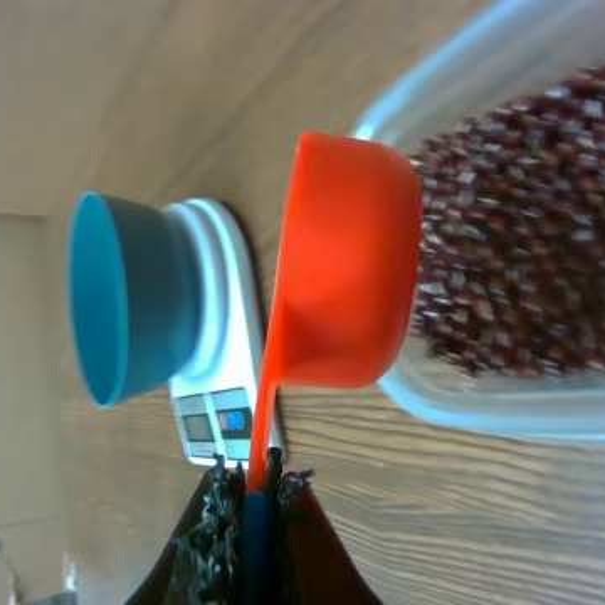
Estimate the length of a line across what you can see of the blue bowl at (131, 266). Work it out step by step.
Physical size: about 13.7 cm
Edge pixels: (133, 204), (133, 395)
Apparent size = 395 - 204 = 191 px
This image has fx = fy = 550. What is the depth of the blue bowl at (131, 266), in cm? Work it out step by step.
Depth = focal length * physical size / apparent size = 550 * 13.7 / 191 = 39.5 cm
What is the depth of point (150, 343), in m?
0.373
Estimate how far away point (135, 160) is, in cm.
64.3
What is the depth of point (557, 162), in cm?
17.8
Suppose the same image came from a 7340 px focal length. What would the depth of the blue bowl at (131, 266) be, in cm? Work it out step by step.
Depth = focal length * physical size / apparent size = 7340 * 13.7 / 191 = 526.5 cm
